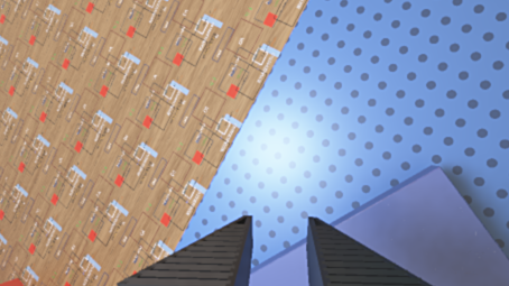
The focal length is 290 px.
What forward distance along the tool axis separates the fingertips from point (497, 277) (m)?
About 0.034 m.
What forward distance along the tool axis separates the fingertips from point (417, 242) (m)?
About 0.054 m.
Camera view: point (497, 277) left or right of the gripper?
Right.
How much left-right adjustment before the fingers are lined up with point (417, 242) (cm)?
9.6 cm to the right.
